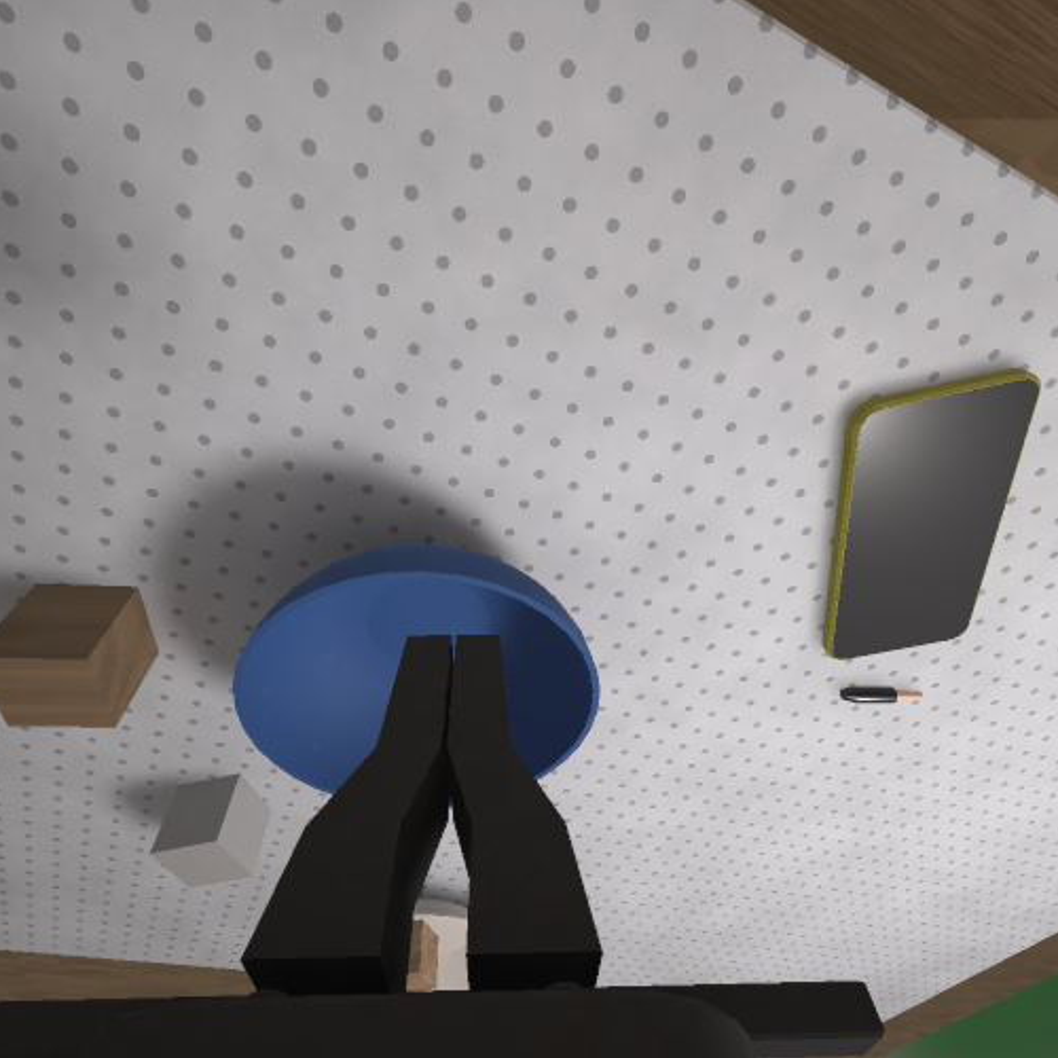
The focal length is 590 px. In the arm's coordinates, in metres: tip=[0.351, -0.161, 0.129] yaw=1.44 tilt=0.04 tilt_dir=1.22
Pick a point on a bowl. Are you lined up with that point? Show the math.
Bowl: pixel (356, 648)
Where the gripper would land: (463, 423)
Offset right in the image ≈ -0.057 m
Offset up in the image ≈ -0.119 m
Image right, in the arm's axes = (cos(yaw), sin(yaw)) = (cos(1.44), sin(1.44)) = (0.130, 0.991)
Image up, in the arm's axes = (-sin(yaw), cos(yaw)) = (-0.991, 0.130)
Move = offset right × image right + offset up × image up = -0.057 × (0.130, 0.991) + (-0.119) × (-0.991, 0.130) = (0.111, -0.072) m
Target = tip + move = (0.351, -0.161) + (0.111, -0.072) = (0.462, -0.233) m
Length of the move = √(0.111² + (-0.072)²) = 0.132 m
Lined up (within 0.02 m)? 0.132 ≥ 0.02, so no
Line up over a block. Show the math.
Block: pixel (68, 657)
Where the gripper would land: (463, 423)
Offset right in the image ≈ -0.158 m
Offset up in the image ≈ -0.079 m
Image right, in the arm's axes = (cos(yaw), sin(yaw)) = (cos(1.44), sin(1.44)) = (0.130, 0.991)
Image up, in the arm's axes = (-sin(yaw), cos(yaw)) = (-0.991, 0.130)
Move = offset right × image right + offset up × image up = -0.158 × (0.130, 0.991) + (-0.079) × (-0.991, 0.130) = (0.058, -0.167) m
Target = tip + move = (0.351, -0.161) + (0.058, -0.167) = (0.409, -0.328) m
Length of the move = √(0.058² + (-0.167)²) = 0.177 m
Lined up before the move (within 0.02 m)? 0.177 ≥ 0.02, so no
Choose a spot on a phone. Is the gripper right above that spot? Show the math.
Phone: pixel (921, 511)
Where the gripper would land: (463, 423)
Offset right in the image ≈ 0.200 m
Offset up in the image ≈ -0.042 m
Image right, in the arm's axes = (cos(yaw), sin(yaw)) = (cos(1.44), sin(1.44)) = (0.130, 0.991)
Image up, in the arm's axes = (-sin(yaw), cos(yaw)) = (-0.991, 0.130)
Move = offset right × image right + offset up × image up = 0.200 × (0.130, 0.991) + (-0.042) × (-0.991, 0.130) = (0.068, 0.193) m
Target = tip + move = (0.351, -0.161) + (0.068, 0.193) = (0.419, 0.032) m
Length of the move = √(0.068² + 0.193²) = 0.205 m
Lined up (within 0.02 m)? 0.205 ≥ 0.02, so no
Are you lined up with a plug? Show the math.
Plug: pixel (874, 695)
Where the gripper would land: (463, 423)
Offset right in the image ≈ 0.225 m
Offset up in the image ≈ -0.168 m
Image right, in the arm's axes = (cos(yaw), sin(yaw)) = (cos(1.44), sin(1.44)) = (0.130, 0.991)
Image up, in the arm's axes = (-sin(yaw), cos(yaw)) = (-0.991, 0.130)
Move = offset right × image right + offset up × image up = 0.225 × (0.130, 0.991) + (-0.168) × (-0.991, 0.130) = (0.196, 0.201) m
Target = tip + move = (0.351, -0.161) + (0.196, 0.201) = (0.547, 0.040) m
Length of the move = √(0.196² + 0.201²) = 0.281 m
Lined up (within 0.02 m)? 0.281 ≥ 0.02, so no
